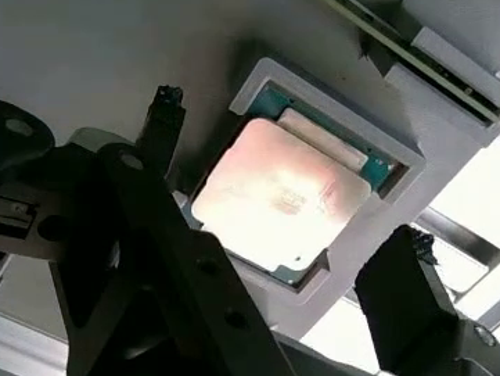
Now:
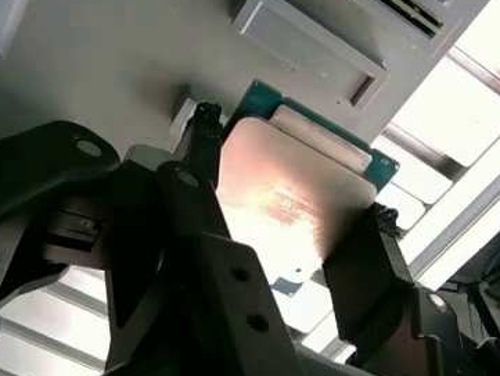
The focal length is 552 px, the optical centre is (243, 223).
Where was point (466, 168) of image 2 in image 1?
out of view
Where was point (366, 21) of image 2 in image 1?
[397, 96]
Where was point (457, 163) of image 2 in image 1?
[494, 246]
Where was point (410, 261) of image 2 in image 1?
hidden
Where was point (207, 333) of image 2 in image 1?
on the gripper
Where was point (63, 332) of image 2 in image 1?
out of view
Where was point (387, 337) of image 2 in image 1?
on the gripper
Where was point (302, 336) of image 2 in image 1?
out of view
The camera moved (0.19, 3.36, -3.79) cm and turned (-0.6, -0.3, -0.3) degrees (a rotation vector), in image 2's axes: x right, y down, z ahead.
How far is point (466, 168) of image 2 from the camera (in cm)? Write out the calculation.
Match in image 1: out of view, so can't triangulate
Estimated depth ≈ 24.1 cm
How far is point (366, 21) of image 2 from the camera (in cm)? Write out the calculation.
Match in image 1: (397, 96)
Lens distortion: small
Corrected for the turn = (397, 96) rotated by (0.6, 0.3, 0.3) degrees = (401, 91)
Disparity in y = 91 − 21 = 70 px
Pixels from centre = 91 − 223 = -132 px
Depth = (focal length × move down − pixels from centre × move ahead) / disparity = (552 × 3.36 − (-132) × (-3.79)) / 70 = (1854.72 − 500.28) / 70 = 1354.44 / 70 = 19.3 cm
